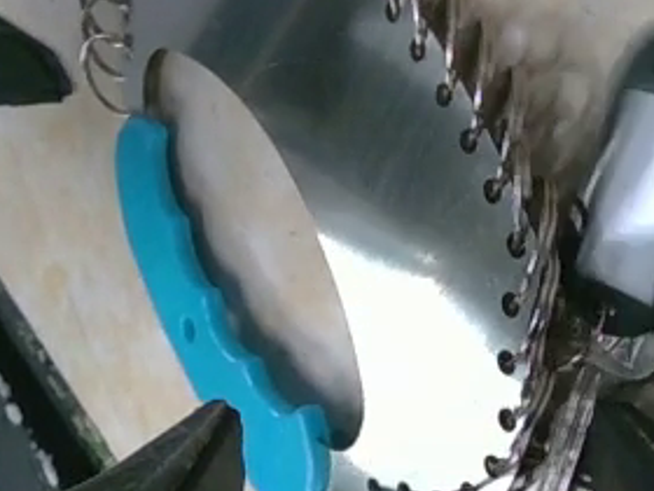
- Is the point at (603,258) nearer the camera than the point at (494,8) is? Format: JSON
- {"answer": true}
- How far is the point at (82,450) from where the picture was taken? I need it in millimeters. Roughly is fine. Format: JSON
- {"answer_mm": 347}
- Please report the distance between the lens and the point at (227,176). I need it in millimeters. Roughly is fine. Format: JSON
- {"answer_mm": 228}
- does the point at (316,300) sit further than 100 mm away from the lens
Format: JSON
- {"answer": true}
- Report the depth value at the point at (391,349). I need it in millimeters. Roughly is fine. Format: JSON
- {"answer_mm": 173}
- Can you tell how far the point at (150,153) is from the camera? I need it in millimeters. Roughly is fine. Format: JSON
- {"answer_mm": 241}
